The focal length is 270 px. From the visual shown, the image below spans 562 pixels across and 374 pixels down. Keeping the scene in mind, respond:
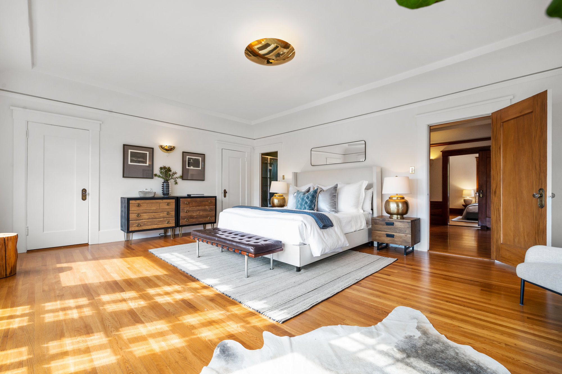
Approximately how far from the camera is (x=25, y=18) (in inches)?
107

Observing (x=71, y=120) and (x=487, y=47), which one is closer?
(x=487, y=47)

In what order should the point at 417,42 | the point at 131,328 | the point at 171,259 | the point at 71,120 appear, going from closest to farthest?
the point at 131,328 → the point at 417,42 → the point at 171,259 → the point at 71,120

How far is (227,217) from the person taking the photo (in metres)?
4.31

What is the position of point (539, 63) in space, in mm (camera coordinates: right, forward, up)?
(3224, 3334, 1536)

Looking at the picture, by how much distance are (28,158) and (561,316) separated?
21.9 ft

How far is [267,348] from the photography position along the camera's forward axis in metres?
1.73

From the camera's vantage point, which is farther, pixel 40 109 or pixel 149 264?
pixel 40 109

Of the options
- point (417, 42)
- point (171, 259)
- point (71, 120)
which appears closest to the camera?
point (417, 42)

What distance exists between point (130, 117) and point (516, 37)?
6.01 m

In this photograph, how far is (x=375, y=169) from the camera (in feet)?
15.4

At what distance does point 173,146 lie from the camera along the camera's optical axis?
18.7ft

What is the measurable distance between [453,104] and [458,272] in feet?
8.17

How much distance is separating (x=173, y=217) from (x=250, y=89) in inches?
113

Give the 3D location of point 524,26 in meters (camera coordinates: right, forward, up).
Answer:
(2.63, 2.89, 1.74)

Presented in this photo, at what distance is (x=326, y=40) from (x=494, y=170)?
9.03 feet

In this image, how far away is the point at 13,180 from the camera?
404cm

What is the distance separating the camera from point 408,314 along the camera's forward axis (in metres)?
2.16

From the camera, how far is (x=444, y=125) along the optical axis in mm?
4602

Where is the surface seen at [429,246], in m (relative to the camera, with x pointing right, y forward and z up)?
(2.46, 4.43, -0.99)

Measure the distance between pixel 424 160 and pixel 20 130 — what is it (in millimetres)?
6309

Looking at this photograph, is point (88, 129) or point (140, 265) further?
point (88, 129)

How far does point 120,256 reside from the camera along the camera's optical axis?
3926 mm
